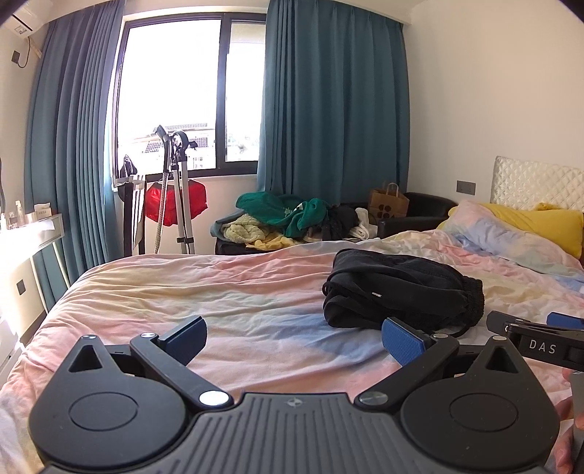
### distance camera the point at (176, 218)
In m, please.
Approx. 1.52m

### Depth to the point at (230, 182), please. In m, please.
Approx. 2.03m

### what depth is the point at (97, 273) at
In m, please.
Approx. 0.66m

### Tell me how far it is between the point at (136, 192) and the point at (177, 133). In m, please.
Approx. 0.35m

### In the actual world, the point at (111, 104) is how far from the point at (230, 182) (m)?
Approx. 1.19m

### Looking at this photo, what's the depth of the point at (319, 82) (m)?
Approx. 1.82m

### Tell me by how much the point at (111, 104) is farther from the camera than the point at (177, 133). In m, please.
Approx. 0.31m

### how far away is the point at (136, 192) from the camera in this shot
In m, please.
Approx. 1.13m

